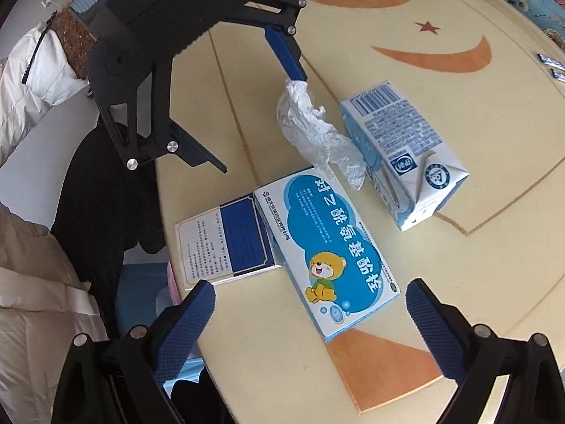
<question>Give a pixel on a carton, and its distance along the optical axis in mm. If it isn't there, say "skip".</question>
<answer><403, 153>, 122 millimeters</answer>
